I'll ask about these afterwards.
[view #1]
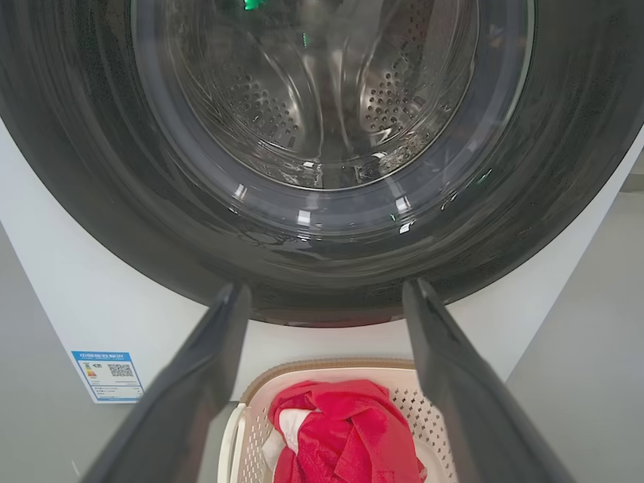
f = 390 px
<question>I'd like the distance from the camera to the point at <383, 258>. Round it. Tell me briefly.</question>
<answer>I'd say 42 centimeters.</answer>
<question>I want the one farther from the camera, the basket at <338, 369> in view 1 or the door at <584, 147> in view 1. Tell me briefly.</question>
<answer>I think the basket.</answer>
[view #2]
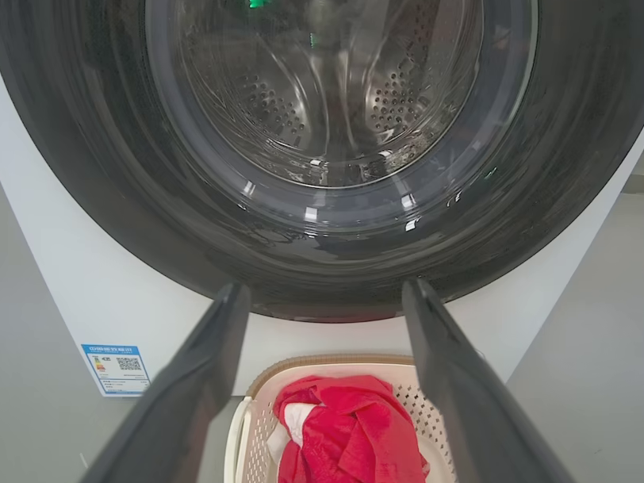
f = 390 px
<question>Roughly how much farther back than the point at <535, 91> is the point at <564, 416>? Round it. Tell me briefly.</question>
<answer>Roughly 29 centimeters farther from the camera.</answer>
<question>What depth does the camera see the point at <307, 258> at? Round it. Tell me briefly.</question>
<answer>It's 43 centimeters away.</answer>
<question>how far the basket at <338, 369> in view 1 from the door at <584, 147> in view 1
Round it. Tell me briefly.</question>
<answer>My estimate is 37 centimeters.</answer>
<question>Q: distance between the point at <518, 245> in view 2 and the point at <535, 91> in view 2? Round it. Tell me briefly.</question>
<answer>It comes to 15 centimeters.</answer>
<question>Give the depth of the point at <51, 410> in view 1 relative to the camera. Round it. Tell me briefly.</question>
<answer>The depth is 53 centimeters.</answer>
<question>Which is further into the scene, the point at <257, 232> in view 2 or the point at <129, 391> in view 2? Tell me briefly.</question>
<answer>Farther: the point at <129, 391> in view 2</answer>
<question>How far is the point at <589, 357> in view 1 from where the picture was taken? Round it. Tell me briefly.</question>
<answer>It's about 75 centimeters away.</answer>
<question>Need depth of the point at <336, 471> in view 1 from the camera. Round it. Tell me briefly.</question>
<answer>Its depth is about 42 centimeters.</answer>
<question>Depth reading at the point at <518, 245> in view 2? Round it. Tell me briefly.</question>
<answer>About 40 centimeters from the camera.</answer>
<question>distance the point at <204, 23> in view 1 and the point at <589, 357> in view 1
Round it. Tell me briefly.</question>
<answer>Estimated: 88 centimeters.</answer>
